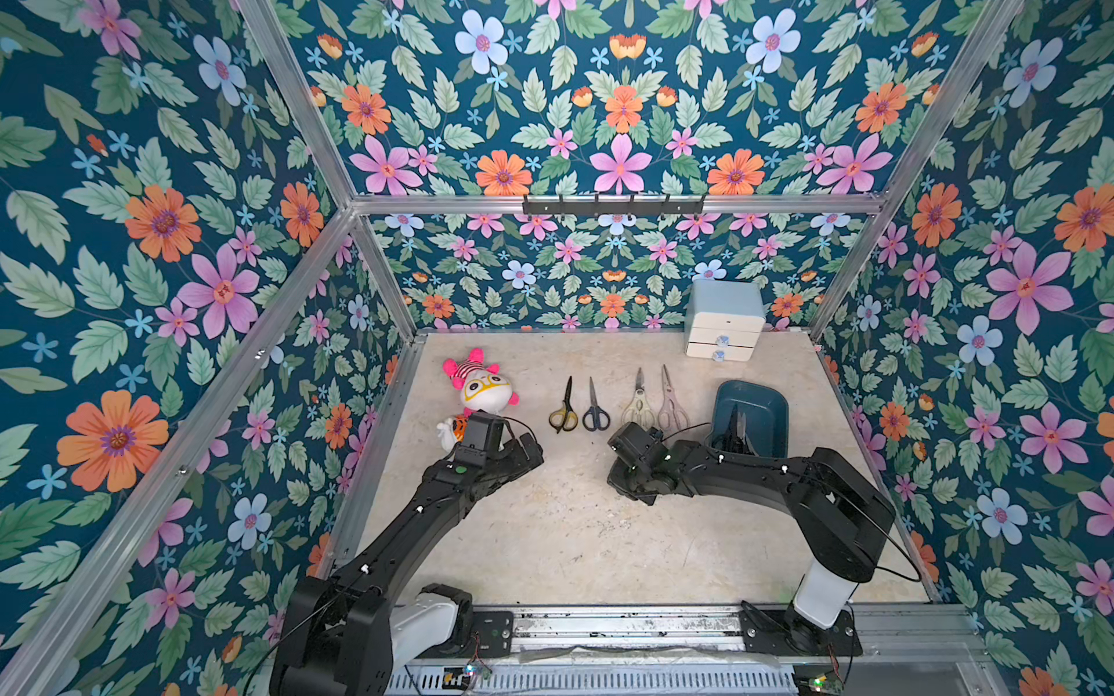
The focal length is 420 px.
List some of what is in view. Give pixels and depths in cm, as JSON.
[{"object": "dark blue scissors", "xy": [595, 417], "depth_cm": 104.8}, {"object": "pink scissors", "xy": [671, 416], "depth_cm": 105.0}, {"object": "black yellow scissors", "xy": [565, 417], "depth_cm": 103.6}, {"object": "teal plastic storage box", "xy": [746, 415], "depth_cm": 104.2}, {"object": "small white drawer cabinet", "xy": [723, 318], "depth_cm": 106.0}]
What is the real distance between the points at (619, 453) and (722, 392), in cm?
39.6
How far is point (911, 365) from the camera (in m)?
0.913
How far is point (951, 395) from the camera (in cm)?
81.3
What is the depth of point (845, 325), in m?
1.140
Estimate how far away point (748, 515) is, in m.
0.896
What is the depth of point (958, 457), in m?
0.798
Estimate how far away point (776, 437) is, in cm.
99.5
